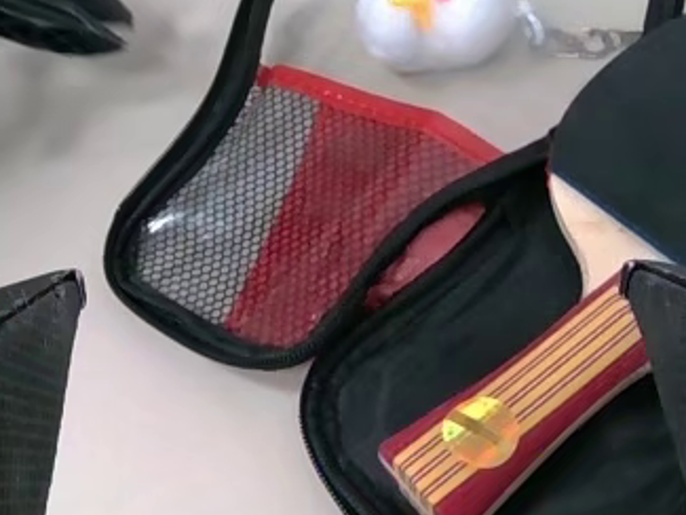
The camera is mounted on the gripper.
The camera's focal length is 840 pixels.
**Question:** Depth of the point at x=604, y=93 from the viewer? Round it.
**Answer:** 31 centimetres.

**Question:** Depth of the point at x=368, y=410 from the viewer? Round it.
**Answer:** 25 centimetres.

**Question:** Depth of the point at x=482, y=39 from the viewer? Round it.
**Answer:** 33 centimetres.

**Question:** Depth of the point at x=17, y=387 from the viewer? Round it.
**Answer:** 8 centimetres.

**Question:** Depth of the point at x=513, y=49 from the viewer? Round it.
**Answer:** 35 centimetres.

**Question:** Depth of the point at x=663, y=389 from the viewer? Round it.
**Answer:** 10 centimetres.

